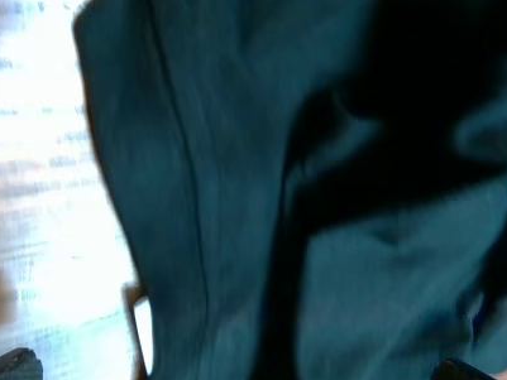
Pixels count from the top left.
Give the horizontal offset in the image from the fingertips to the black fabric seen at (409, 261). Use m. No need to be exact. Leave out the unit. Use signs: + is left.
-0.07
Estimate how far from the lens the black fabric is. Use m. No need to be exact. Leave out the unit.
0.16
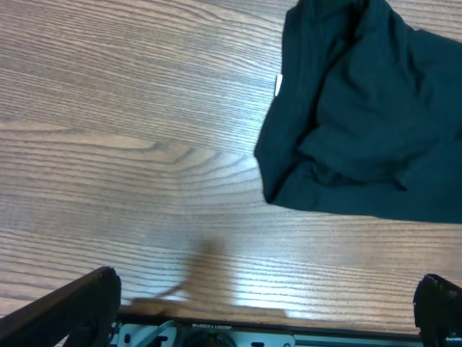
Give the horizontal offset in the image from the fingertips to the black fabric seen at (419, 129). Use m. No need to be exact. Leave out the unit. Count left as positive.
-0.18
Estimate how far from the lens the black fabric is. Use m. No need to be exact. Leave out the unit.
0.38
